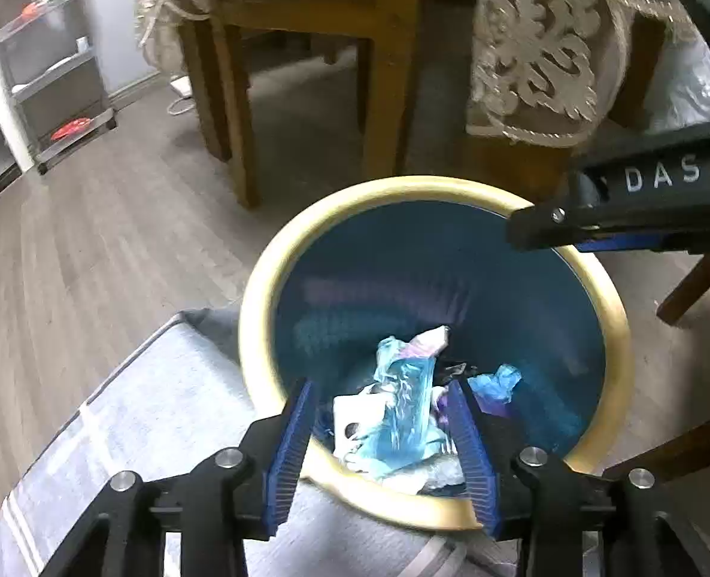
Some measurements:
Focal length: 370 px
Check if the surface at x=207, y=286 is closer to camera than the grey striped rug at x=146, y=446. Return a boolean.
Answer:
False
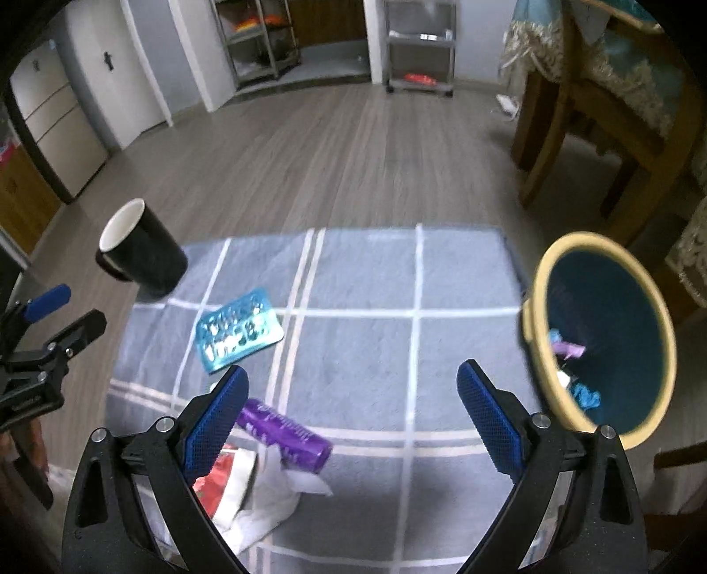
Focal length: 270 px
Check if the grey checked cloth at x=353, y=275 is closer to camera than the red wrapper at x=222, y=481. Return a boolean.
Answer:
False
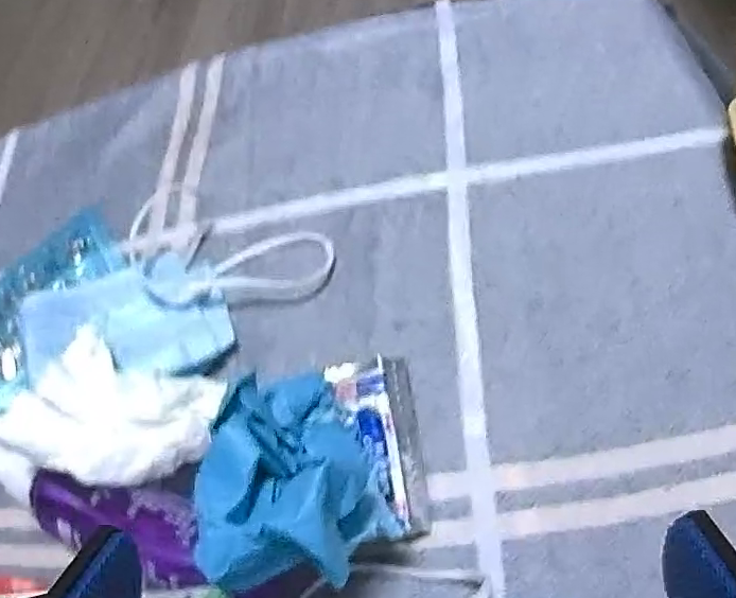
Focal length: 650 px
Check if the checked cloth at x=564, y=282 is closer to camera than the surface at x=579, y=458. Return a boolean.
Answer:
False
